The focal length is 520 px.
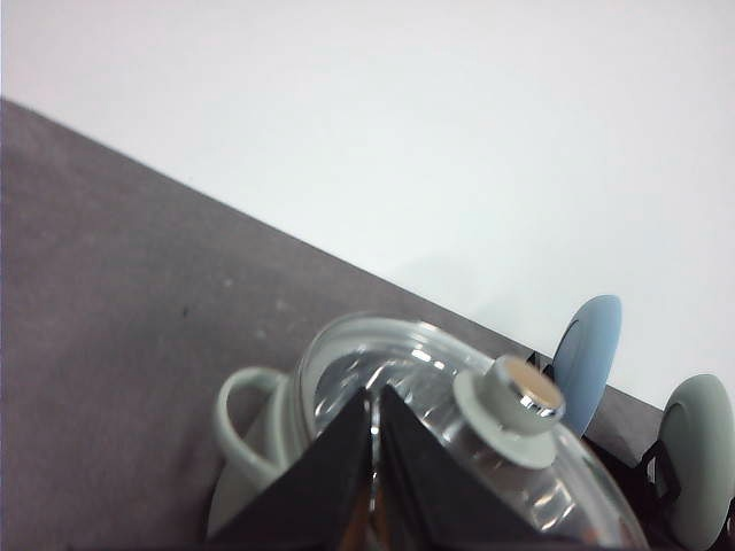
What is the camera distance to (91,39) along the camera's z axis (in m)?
0.653

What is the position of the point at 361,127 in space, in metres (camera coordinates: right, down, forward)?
(-0.030, -0.206, 0.733)

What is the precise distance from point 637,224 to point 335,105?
0.518m

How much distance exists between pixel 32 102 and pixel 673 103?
881mm

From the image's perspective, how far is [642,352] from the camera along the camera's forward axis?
980 mm

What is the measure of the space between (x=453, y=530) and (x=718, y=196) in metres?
0.946

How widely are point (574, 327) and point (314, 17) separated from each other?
0.500 m

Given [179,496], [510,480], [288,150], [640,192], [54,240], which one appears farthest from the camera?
[640,192]

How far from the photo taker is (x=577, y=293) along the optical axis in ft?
2.959

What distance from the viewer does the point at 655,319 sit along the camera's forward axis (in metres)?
0.945

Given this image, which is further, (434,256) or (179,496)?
(434,256)

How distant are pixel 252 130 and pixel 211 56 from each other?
101mm

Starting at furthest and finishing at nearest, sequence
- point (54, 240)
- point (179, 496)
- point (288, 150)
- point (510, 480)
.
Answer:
point (288, 150) → point (54, 240) → point (179, 496) → point (510, 480)

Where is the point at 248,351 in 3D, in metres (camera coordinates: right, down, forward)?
(-0.132, 0.076, 0.514)

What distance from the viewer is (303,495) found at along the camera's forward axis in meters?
0.079

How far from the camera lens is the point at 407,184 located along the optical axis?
0.780 meters

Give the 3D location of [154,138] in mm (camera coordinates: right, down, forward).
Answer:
(-311, -186, 715)

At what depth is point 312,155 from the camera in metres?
0.745

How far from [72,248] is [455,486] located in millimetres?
531

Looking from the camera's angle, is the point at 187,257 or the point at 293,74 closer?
the point at 187,257

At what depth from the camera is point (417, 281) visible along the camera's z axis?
86.1 cm

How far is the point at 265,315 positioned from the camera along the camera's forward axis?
0.585 metres
